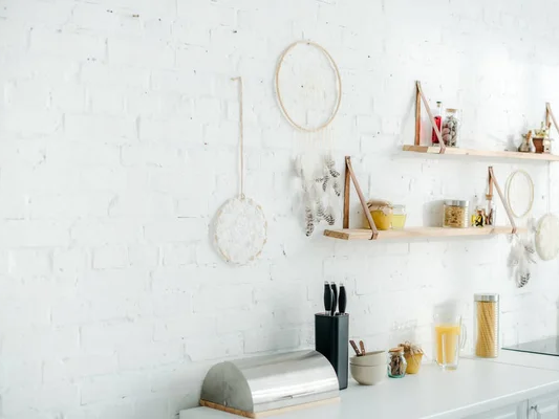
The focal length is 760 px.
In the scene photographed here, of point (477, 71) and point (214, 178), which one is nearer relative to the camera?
point (214, 178)

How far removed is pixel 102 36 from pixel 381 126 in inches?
47.0

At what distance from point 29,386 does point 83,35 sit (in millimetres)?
965

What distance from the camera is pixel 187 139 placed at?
2365 millimetres

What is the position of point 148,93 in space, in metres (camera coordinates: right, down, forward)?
(-0.39, -0.35, 2.28)

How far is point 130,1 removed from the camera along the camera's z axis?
7.34ft

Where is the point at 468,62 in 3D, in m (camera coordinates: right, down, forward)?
(0.82, -0.64, 3.32)

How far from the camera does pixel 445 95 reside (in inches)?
126

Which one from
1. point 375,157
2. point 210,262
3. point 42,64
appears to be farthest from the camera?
point 375,157

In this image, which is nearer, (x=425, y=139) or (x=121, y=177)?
(x=121, y=177)

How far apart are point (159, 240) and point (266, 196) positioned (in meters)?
0.44

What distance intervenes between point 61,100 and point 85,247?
1.35ft

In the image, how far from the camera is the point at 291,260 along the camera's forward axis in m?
2.64

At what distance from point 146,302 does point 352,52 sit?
1235 millimetres

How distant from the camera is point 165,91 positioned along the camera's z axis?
7.59ft

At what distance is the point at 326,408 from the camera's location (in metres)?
2.34

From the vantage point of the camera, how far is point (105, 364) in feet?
7.12

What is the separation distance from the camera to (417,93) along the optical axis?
3.08m

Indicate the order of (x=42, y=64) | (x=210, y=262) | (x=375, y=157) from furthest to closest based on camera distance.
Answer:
(x=375, y=157), (x=210, y=262), (x=42, y=64)

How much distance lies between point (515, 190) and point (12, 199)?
7.84ft

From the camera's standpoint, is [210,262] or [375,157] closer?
[210,262]

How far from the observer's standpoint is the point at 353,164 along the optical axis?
112 inches

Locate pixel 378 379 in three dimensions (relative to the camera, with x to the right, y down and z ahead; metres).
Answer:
(0.34, 0.59, 2.64)
